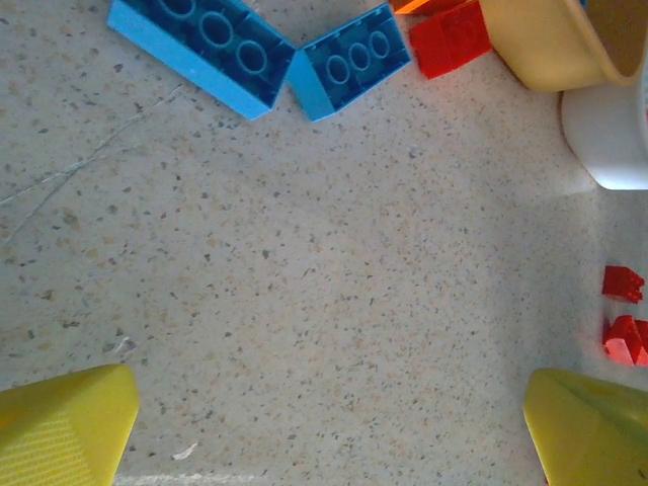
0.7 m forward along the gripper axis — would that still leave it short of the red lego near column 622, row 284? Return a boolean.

False

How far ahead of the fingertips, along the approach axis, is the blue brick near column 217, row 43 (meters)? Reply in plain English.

That'd be 0.105 m.

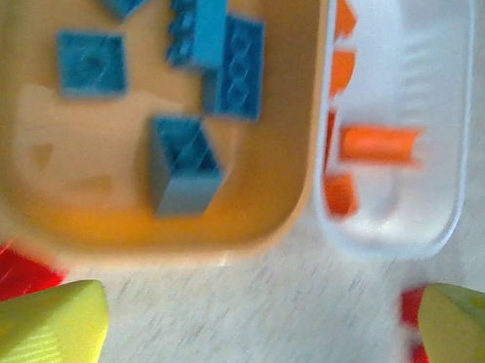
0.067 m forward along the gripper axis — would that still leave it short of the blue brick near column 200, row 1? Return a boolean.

True

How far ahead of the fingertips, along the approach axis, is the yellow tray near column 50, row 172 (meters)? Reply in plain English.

That'd be 0.105 m.

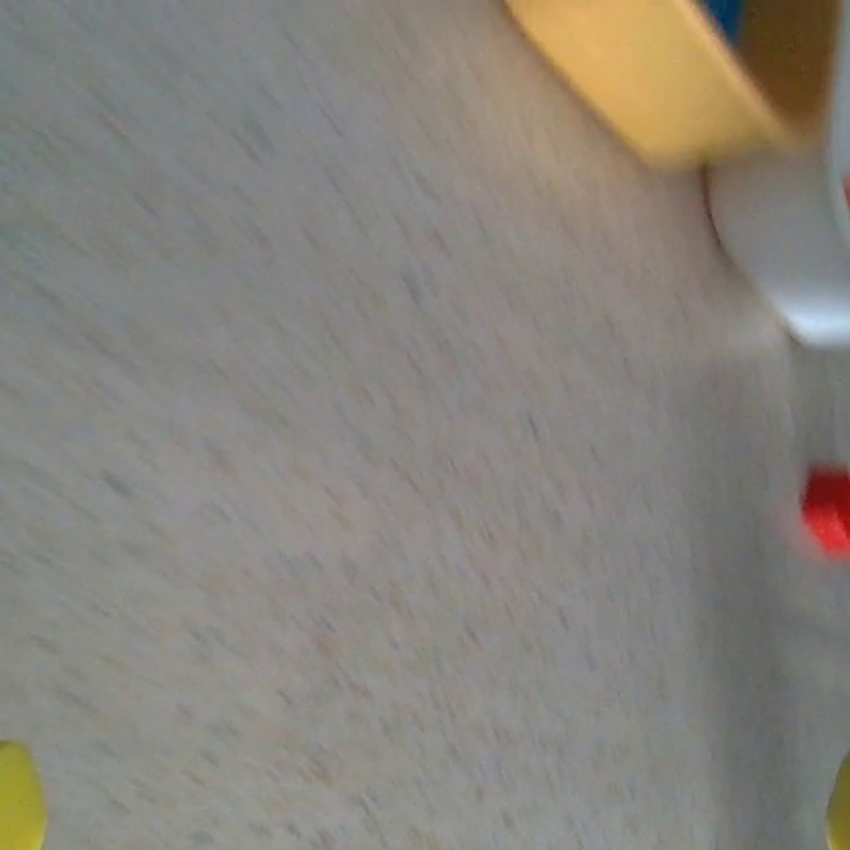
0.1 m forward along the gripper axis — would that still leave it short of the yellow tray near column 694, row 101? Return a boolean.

True

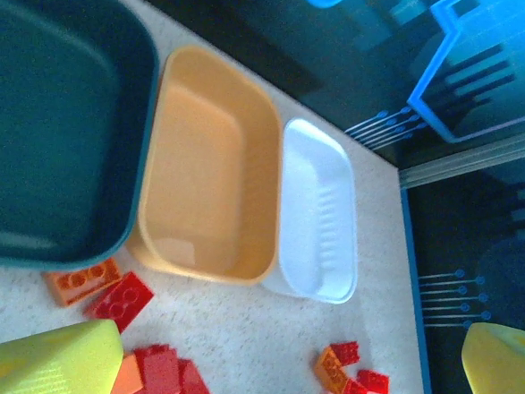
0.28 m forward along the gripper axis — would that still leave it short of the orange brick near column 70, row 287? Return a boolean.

False

